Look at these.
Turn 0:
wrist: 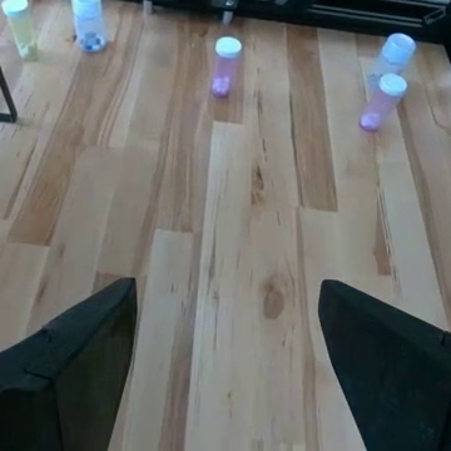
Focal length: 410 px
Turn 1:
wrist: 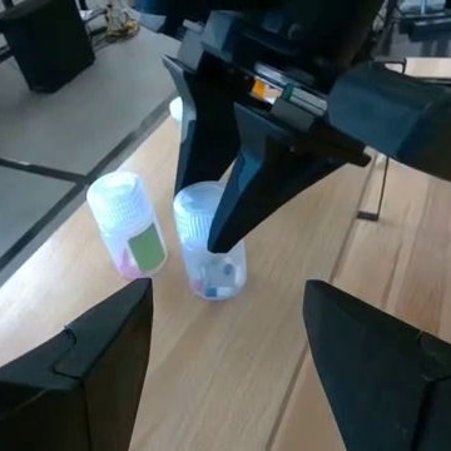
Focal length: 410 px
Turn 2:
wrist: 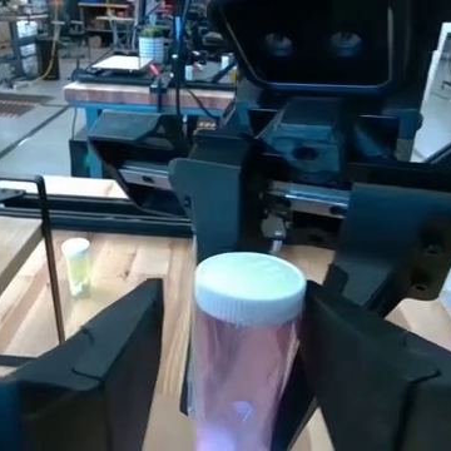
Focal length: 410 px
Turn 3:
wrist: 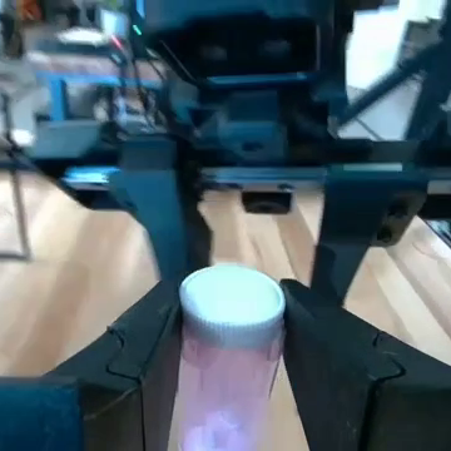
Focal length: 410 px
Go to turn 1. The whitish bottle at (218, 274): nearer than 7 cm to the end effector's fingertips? No.
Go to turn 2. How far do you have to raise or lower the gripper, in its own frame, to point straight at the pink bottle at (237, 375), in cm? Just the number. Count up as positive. -1.5
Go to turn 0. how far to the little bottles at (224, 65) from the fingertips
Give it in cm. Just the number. 37.7
